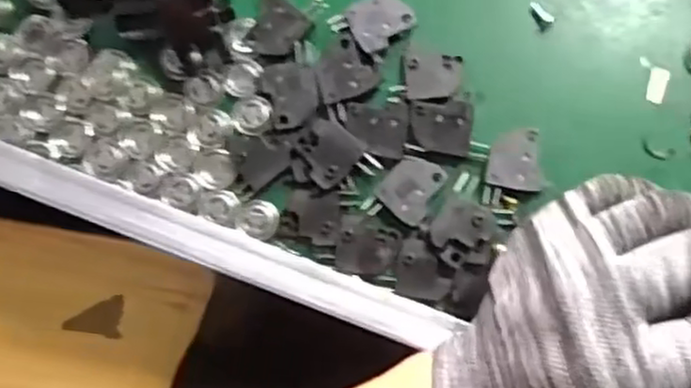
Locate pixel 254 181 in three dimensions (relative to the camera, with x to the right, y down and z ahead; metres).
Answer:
(-0.040, -0.006, 0.322)

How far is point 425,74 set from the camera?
312mm

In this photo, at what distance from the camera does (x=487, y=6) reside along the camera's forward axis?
1.025 ft

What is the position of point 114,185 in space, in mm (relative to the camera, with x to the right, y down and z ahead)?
(-103, -5, 334)

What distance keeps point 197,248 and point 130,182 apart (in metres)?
0.044

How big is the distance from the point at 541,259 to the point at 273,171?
0.439 feet

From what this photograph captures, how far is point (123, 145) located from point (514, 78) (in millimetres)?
181

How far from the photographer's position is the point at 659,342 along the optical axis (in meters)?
0.204

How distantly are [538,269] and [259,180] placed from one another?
13.9 cm

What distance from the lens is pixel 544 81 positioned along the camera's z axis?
12.28 inches

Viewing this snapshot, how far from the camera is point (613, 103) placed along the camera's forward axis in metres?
0.306

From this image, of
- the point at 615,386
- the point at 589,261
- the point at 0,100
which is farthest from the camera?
the point at 0,100

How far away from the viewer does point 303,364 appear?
514mm

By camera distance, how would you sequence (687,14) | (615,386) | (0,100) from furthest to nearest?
(0,100), (687,14), (615,386)

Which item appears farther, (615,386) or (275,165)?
(275,165)

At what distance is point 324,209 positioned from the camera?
31.5cm

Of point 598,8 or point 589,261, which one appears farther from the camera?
point 598,8

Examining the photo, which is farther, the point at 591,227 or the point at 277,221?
the point at 277,221

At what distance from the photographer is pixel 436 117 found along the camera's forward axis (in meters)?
0.307

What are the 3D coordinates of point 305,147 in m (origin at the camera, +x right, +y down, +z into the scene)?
(-0.017, -0.021, 0.312)

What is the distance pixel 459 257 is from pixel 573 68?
0.102 meters

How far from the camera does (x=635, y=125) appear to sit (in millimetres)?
303

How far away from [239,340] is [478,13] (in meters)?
0.303
